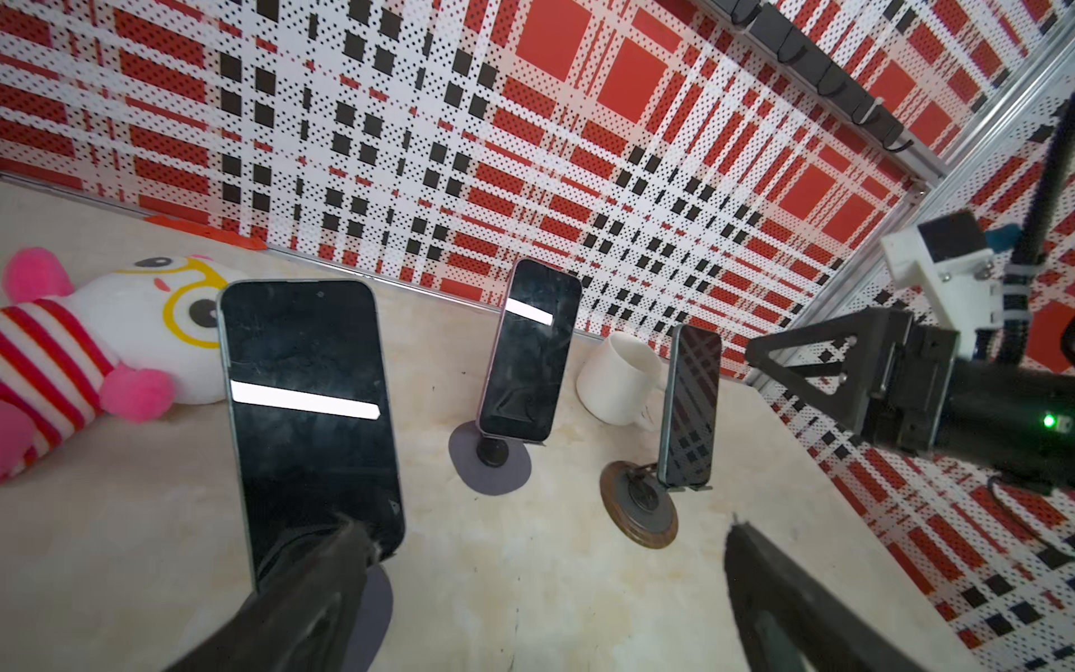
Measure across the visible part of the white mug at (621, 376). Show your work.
True size ~ 11.5 cm
Edges: (613, 424), (630, 335)
Apparent size = sqrt((630 - 613)**2 + (424 - 335)**2) = 91 px
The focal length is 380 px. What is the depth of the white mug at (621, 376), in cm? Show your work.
Distance = focal length * true size / apparent size = 380 * 11.5 / 91 = 48.0 cm
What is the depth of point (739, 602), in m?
0.088
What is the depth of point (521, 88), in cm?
46.7
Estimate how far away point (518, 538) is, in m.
0.326
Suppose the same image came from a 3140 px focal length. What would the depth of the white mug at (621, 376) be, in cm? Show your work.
Distance = focal length * true size / apparent size = 3140 * 11.5 / 91 = 396.8 cm
